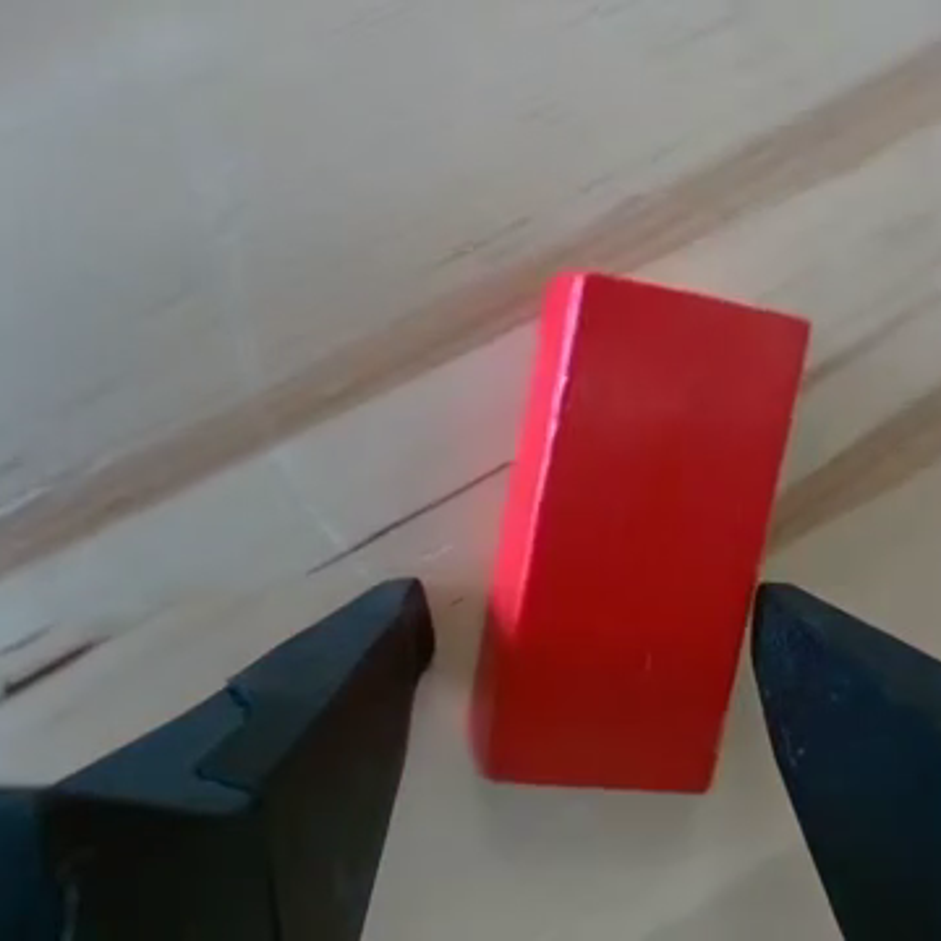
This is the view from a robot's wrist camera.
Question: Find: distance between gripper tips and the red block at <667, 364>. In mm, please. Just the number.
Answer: 36

